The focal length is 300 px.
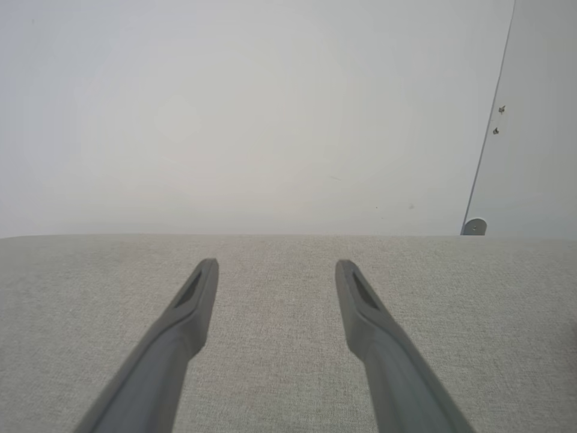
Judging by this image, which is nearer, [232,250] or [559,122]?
[232,250]

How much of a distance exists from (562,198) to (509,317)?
1.399 feet

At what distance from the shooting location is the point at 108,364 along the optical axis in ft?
0.78

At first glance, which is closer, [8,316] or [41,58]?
[8,316]

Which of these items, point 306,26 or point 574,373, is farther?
point 306,26

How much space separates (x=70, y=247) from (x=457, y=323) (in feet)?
1.68

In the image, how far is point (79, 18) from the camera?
467 millimetres

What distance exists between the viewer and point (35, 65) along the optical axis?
51.6 centimetres

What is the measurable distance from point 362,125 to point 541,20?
281 millimetres

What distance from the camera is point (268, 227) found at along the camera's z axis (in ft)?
2.09

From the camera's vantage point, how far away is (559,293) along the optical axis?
0.29 metres

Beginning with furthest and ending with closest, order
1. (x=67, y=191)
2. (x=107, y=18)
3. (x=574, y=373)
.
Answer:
1. (x=67, y=191)
2. (x=107, y=18)
3. (x=574, y=373)

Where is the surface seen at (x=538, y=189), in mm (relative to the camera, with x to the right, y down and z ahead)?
(443, -49, 542)

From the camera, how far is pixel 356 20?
17.47 inches

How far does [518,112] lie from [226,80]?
479 millimetres

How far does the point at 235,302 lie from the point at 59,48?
22.04 inches

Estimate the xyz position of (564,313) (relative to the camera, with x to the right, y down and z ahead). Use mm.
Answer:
(244, 85, 268)

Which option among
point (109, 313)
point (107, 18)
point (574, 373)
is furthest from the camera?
point (107, 18)

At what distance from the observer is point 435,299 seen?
288mm

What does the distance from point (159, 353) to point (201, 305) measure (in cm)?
1.8

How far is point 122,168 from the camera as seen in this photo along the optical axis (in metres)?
0.61

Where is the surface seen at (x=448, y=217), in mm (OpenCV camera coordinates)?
(307, 2, 588)

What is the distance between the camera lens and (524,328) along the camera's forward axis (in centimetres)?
25.4
